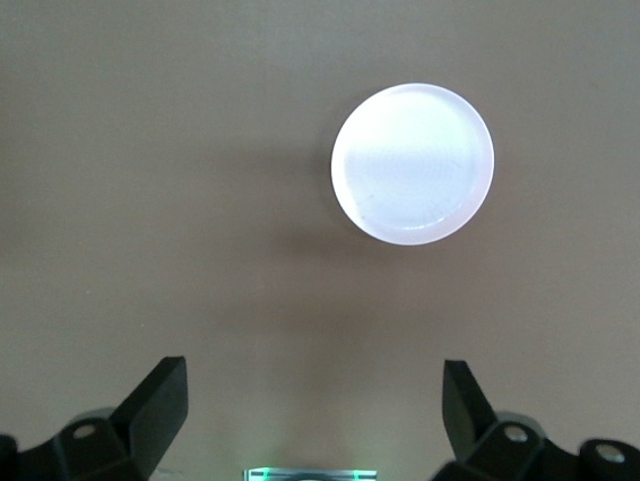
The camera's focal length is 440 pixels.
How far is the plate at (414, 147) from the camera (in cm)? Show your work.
Actual span: about 18.5 cm
Opposite edges: (331, 164), (493, 164)
Span in the image = 493 - 331 = 162 px
Depth = focal length * actual span / span in the image = 440 * 18.5 / 162 = 50.2 cm
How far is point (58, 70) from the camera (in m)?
0.47
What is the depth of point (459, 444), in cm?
12.8
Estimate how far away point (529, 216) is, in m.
0.54
